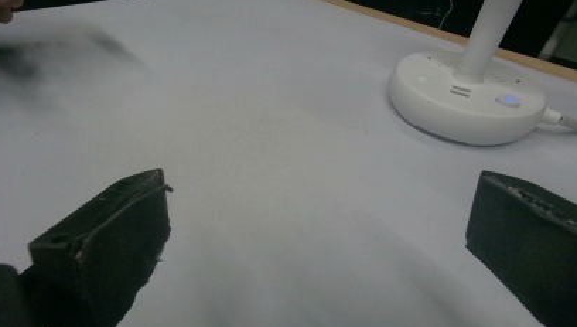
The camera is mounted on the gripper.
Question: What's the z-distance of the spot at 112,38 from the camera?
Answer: Depth: 14.1 inches.

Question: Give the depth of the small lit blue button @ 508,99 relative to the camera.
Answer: Around 9.0 inches.

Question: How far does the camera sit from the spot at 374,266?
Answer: Close to 6.2 inches.

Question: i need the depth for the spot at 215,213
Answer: Close to 7.1 inches.

